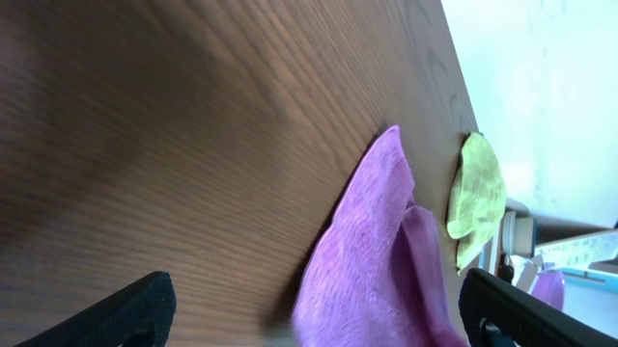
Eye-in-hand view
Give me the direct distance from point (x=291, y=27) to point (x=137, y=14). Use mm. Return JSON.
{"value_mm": 107}

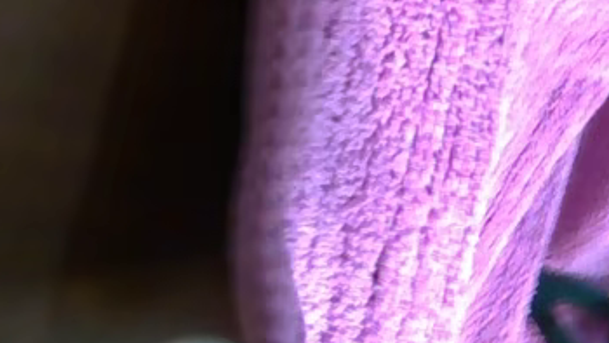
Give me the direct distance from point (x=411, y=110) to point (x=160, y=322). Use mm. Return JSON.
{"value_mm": 61}

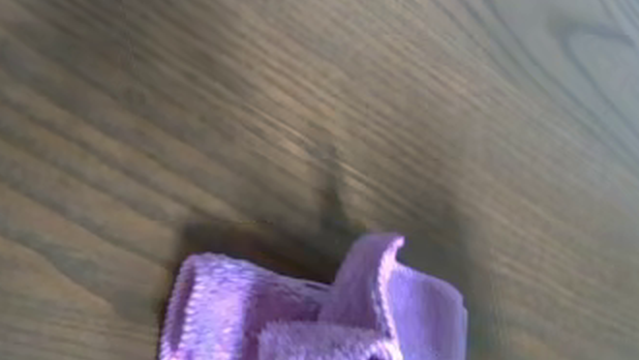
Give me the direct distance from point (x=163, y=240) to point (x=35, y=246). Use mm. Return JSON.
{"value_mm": 48}

